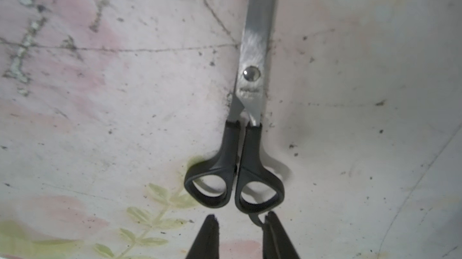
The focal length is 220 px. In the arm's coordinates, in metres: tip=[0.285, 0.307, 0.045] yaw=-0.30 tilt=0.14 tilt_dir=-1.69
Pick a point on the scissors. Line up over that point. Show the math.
Scissors: at (249, 93)
Where the gripper would land: (239, 180)
Offset right in the image ≈ 0.004 m
Offset up in the image ≈ 0.047 m
Image right, in the arm's axes = (cos(yaw), sin(yaw)) = (cos(-0.30), sin(-0.30)) = (0.955, -0.296)
Image up, in the arm's axes = (-sin(yaw), cos(yaw)) = (0.296, 0.955)
Move = offset right * image right + offset up * image up = 0.004 * (0.955, -0.296) + 0.047 * (0.296, 0.955) = (0.018, 0.044) m
Target = tip + move = (0.285, 0.307) + (0.018, 0.044) = (0.303, 0.351) m
Distance to move = sqrt(0.018^2 + 0.044^2) = 0.048 m
Lined up already (within 0.02 m)? 0.048 >= 0.02, so no
